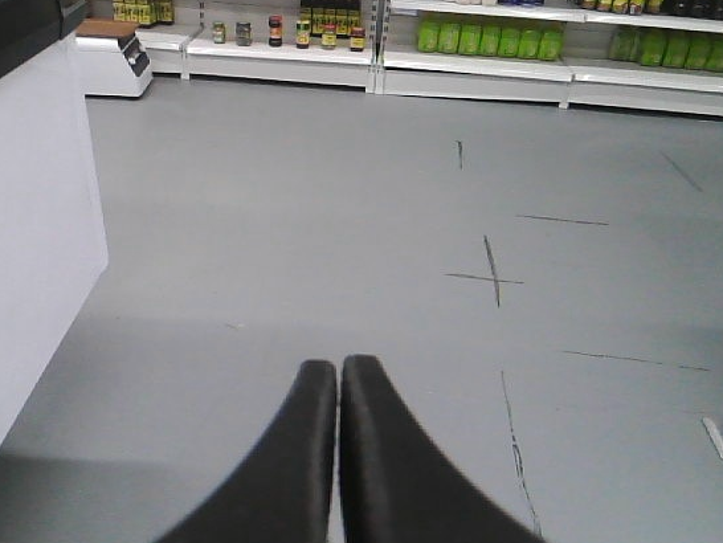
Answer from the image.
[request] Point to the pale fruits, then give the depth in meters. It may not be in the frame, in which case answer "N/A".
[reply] N/A
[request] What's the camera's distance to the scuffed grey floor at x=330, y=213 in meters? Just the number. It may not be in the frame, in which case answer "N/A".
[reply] 2.12
